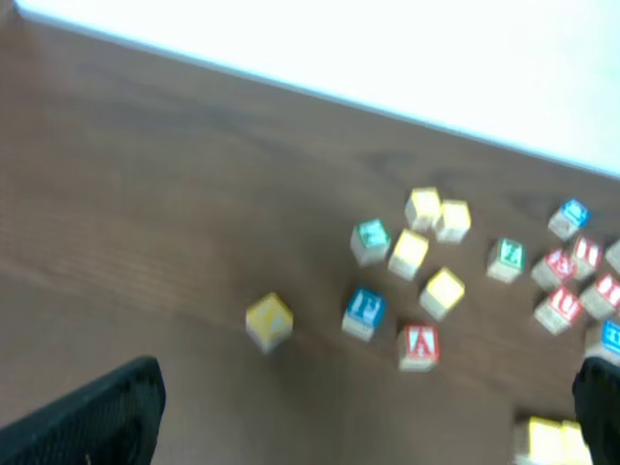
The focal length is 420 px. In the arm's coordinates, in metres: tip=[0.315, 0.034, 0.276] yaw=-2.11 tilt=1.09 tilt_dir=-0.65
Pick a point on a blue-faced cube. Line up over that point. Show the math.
Blue-faced cube: at (367, 305)
Spot straight below the gripper: below the image
Offset right in the image ~ 0.056 m
Offset up in the image ~ 0.142 m
Image right, in the arm's axes = (cos(yaw), sin(yaw)) = (cos(-2.11), sin(-2.11)) = (-0.513, -0.858)
Image up, in the arm's axes = (-sin(yaw), cos(yaw)) = (0.858, -0.513)
Move = offset right * image right + offset up * image up = 0.056 * (-0.513, -0.858) + 0.142 * (0.858, -0.513) = (0.093, -0.121) m
New position = tip + move = (0.315, 0.034) + (0.093, -0.121) = (0.408, -0.087) m
Distance to move = sqrt(0.093**2 + (-0.121)**2) = 0.153 m
Lined up before the move (within 0.02 m)? 0.153 >= 0.02, so no
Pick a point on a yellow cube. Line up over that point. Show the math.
Yellow cube: at (269, 318)
Spot straight below the gripper: below the image
Offset right in the image ~ -0.030 m
Offset up in the image ~ 0.122 m
Image right, in the arm's axes = (cos(yaw), sin(yaw)) = (cos(-2.11), sin(-2.11)) = (-0.513, -0.858)
Image up, in the arm's axes = (-sin(yaw), cos(yaw)) = (0.858, -0.513)
Move = offset right * image right + offset up * image up = -0.030 * (-0.513, -0.858) + 0.122 * (0.858, -0.513) = (0.120, -0.037) m
New position = tip + move = (0.315, 0.034) + (0.120, -0.037) = (0.435, -0.003) m
Distance to move = sqrt(0.120**2 + (-0.037)**2) = 0.126 m
Lined up before the move (within 0.02 m)? 0.126 >= 0.02, so no
